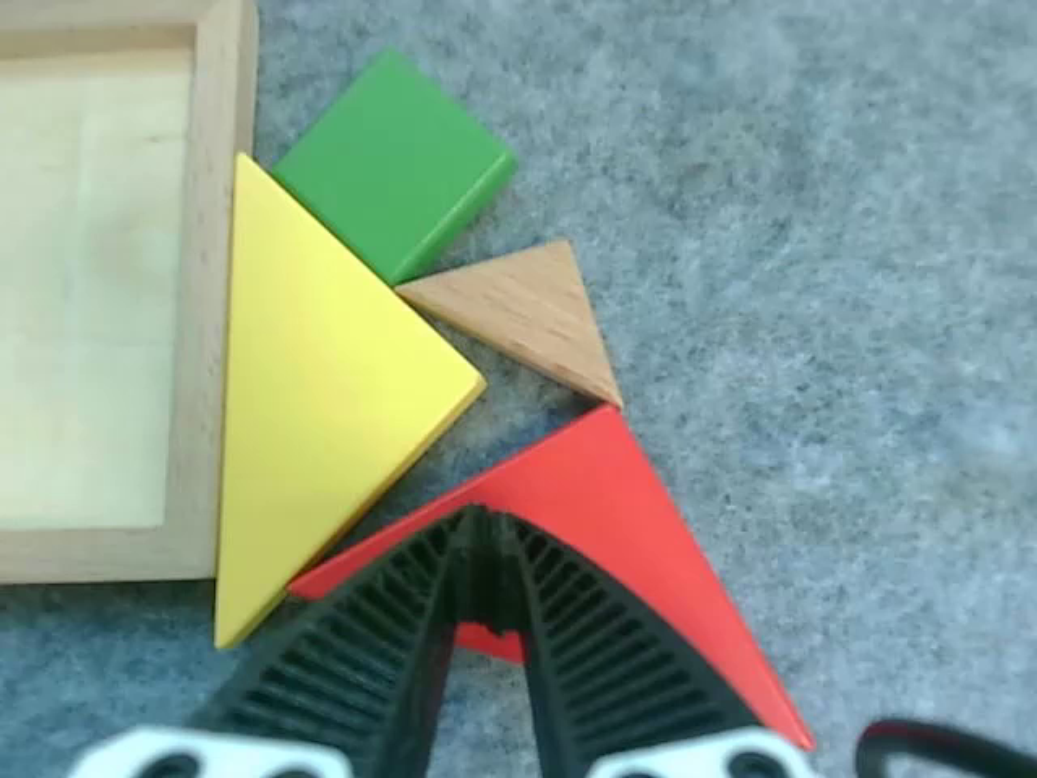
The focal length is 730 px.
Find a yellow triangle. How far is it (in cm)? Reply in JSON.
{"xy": [344, 384], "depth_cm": 13.5}
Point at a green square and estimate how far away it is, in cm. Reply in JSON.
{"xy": [394, 169], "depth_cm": 14.2}
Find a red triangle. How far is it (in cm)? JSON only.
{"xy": [585, 485], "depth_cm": 12.9}
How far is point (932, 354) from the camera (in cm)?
14.2
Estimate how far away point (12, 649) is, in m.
0.141
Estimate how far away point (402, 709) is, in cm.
8.4
